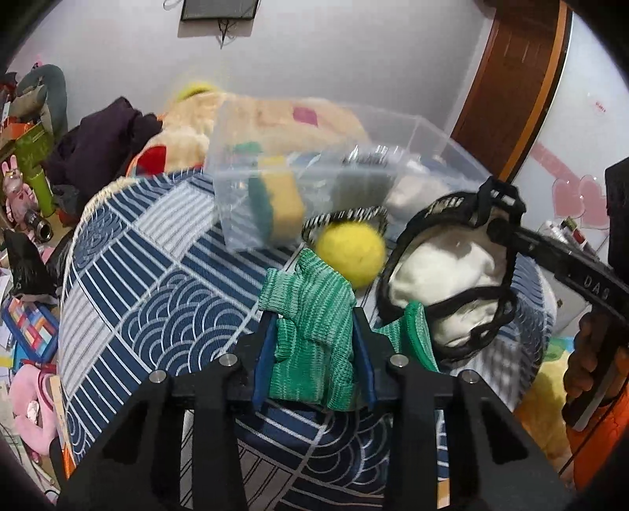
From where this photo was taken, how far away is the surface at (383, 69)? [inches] 50.3 inches
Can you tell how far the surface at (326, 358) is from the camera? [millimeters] 101 millimeters
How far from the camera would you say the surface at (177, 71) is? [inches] 34.4 inches
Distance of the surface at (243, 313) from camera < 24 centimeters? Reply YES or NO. YES
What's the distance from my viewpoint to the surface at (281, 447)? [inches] 3.9 inches
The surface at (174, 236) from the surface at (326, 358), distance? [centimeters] 15.5 centimeters
